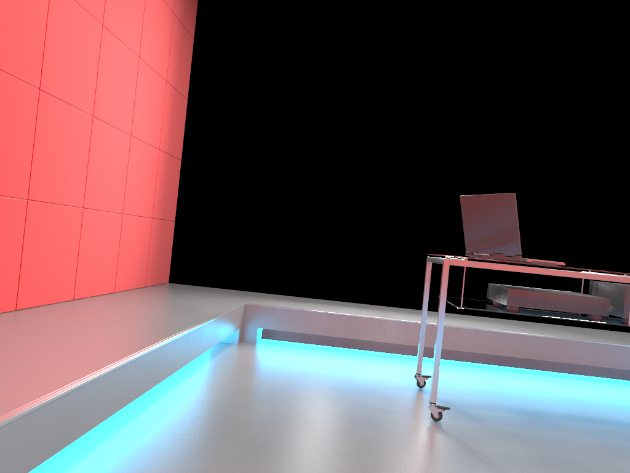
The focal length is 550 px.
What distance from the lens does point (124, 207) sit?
3466 mm

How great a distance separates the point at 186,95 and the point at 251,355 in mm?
2310

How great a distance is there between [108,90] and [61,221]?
84cm

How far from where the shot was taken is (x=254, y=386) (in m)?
2.52

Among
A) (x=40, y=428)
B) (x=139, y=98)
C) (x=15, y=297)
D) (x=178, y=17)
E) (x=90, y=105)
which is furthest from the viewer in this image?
(x=178, y=17)

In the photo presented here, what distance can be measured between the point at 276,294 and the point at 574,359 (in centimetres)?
217

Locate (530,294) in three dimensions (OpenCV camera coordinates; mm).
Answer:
(946, 252, 2393)

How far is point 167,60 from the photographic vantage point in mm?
3931

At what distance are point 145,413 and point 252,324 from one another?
158cm

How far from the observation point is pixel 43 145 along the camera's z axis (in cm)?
253

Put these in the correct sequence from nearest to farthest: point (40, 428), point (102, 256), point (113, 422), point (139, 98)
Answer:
point (40, 428) → point (113, 422) → point (102, 256) → point (139, 98)

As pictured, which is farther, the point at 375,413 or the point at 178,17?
the point at 178,17

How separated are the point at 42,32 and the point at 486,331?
293 cm

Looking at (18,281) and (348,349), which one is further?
(348,349)

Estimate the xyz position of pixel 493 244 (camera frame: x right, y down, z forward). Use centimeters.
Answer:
(79, 4, 242)

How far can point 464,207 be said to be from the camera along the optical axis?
2.55 meters

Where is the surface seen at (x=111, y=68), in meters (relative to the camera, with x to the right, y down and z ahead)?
(-1.16, -0.95, 3.11)

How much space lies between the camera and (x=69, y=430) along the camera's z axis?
1.40 m

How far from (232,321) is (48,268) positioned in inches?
41.1

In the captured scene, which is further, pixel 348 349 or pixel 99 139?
pixel 348 349

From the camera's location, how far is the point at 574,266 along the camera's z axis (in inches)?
165

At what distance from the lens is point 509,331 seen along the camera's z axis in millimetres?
3459

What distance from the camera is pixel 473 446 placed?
78.8 inches
